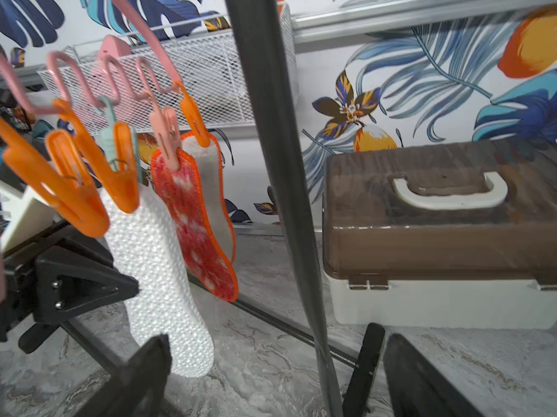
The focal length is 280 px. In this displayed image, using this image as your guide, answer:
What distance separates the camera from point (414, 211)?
34.2 centimetres

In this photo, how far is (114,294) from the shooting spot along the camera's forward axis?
0.274m

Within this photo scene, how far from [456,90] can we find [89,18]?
634mm

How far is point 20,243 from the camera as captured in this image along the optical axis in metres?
0.255

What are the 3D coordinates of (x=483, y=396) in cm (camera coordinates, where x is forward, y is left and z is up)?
(37.6, -26.8, -22.9)

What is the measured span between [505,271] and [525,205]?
0.260 feet

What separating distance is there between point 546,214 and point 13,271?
528mm

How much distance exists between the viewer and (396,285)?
14.73 inches

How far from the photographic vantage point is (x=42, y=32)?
0.515 metres

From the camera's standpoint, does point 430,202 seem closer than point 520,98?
Yes

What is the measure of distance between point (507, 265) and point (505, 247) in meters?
0.029

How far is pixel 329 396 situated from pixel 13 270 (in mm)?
293

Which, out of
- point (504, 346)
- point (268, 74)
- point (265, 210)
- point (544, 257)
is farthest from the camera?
point (265, 210)

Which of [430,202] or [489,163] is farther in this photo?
[489,163]

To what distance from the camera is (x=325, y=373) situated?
0.766 feet

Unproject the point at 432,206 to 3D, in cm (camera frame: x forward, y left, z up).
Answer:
(33.9, -18.7, 0.4)

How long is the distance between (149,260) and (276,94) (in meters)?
0.219

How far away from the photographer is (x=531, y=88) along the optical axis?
0.403 metres

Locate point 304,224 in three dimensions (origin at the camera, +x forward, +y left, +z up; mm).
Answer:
(138, -13, -7)

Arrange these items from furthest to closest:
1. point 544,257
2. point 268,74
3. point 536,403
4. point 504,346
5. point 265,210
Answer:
point 265,210
point 504,346
point 536,403
point 544,257
point 268,74

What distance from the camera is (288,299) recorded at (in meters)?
0.530

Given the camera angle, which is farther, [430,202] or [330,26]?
[330,26]

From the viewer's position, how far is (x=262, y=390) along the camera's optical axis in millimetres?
427
